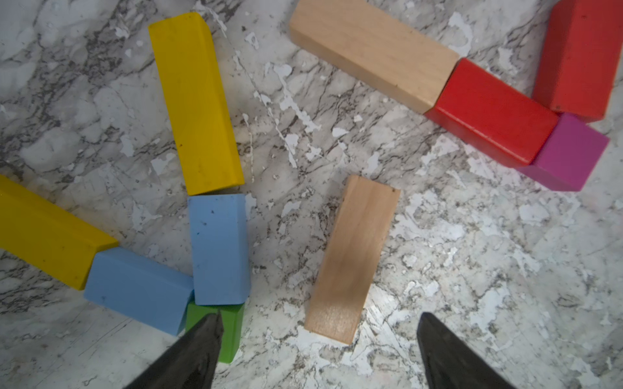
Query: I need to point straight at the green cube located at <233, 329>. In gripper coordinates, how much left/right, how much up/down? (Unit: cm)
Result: 4.7 cm left and 3.2 cm down
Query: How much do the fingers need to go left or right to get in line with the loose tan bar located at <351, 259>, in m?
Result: 0.021 m right
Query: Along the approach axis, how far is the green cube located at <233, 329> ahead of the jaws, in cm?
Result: approximately 1.8 cm
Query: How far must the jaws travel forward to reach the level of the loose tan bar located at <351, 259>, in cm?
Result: approximately 3.5 cm
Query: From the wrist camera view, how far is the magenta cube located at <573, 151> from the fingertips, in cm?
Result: approximately 16.0 cm
